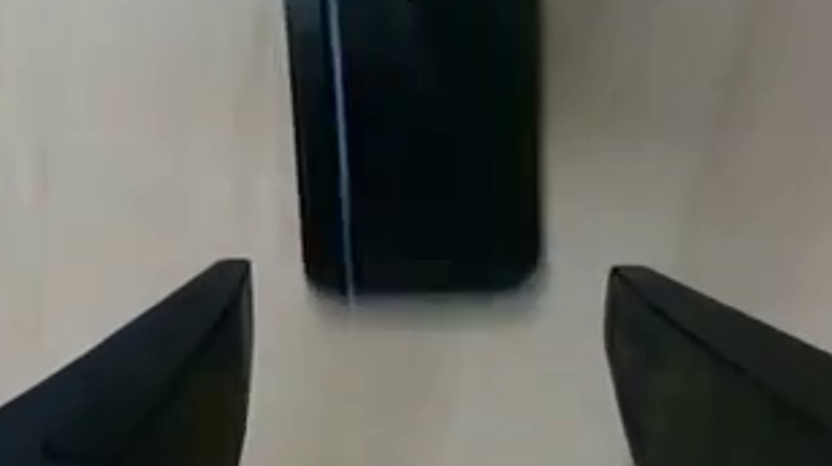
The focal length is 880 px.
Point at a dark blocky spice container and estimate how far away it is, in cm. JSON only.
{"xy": [410, 66], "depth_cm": 10.6}
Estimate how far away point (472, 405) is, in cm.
20.4
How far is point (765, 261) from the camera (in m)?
0.190
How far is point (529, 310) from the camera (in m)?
0.197
